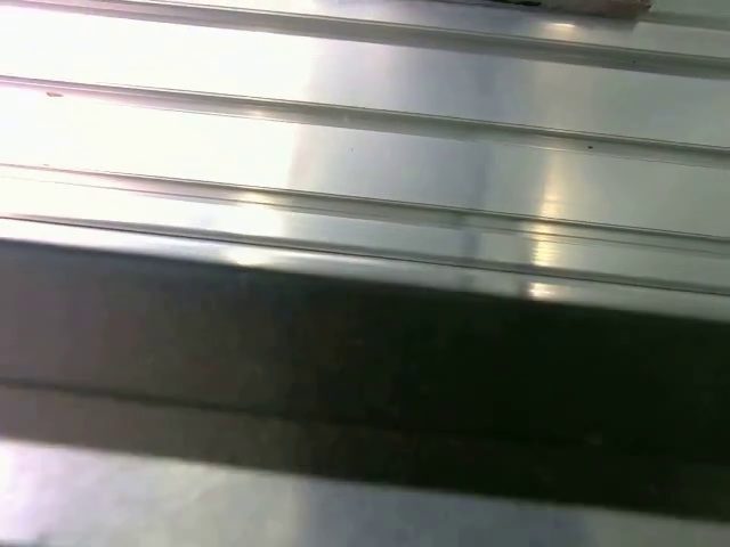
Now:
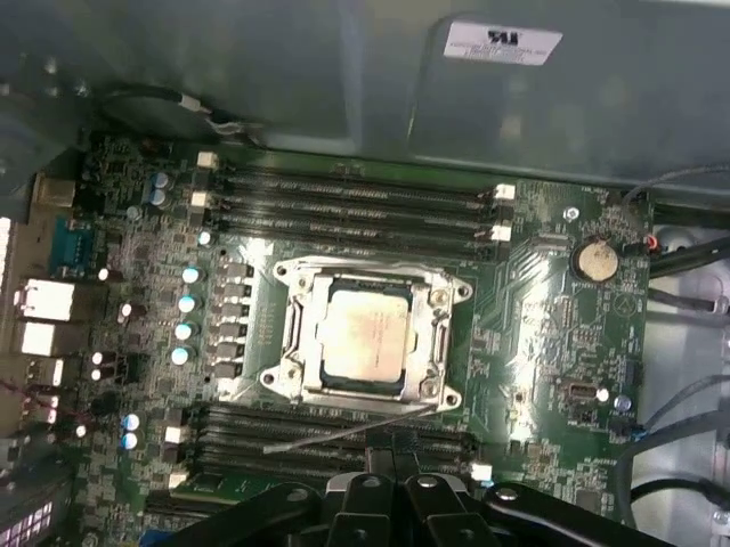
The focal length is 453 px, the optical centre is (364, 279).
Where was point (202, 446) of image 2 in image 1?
out of view
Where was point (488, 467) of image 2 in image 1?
out of view
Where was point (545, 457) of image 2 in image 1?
out of view
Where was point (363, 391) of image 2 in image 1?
out of view
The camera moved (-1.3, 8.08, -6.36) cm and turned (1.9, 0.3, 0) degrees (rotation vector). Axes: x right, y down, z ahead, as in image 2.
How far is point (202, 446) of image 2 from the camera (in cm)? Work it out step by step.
In image 1: out of view, so can't triangulate
Depth ≈ 22.8 cm
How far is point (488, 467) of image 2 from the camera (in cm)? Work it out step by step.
In image 1: out of view, so can't triangulate
Depth ≈ 21.4 cm
